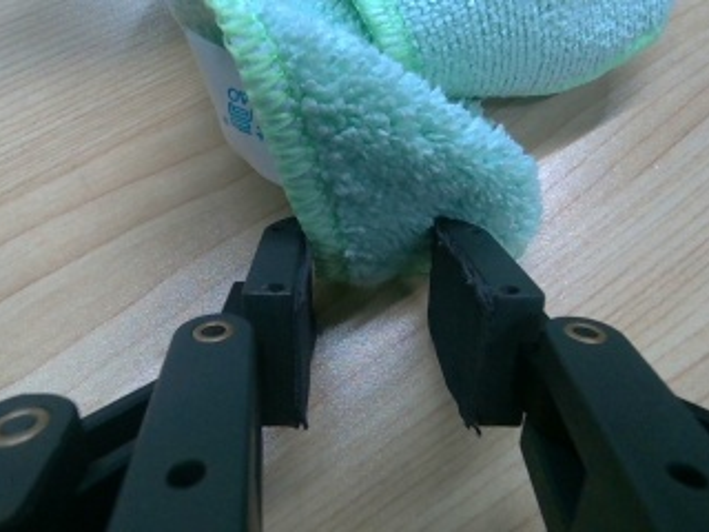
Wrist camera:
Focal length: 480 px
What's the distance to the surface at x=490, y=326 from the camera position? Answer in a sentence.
The camera sees the surface at x=490, y=326 at a depth of 7.4 centimetres.
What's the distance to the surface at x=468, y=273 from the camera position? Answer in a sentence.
The camera sees the surface at x=468, y=273 at a depth of 8.0 centimetres.
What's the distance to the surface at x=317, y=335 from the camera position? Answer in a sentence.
The camera sees the surface at x=317, y=335 at a depth of 11.0 centimetres.
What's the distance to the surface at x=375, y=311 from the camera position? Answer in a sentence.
The camera sees the surface at x=375, y=311 at a depth of 11.2 centimetres.
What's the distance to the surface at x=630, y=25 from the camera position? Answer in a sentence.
The camera sees the surface at x=630, y=25 at a depth of 10.8 centimetres.
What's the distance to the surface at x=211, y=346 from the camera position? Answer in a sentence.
The camera sees the surface at x=211, y=346 at a depth of 6.9 centimetres.
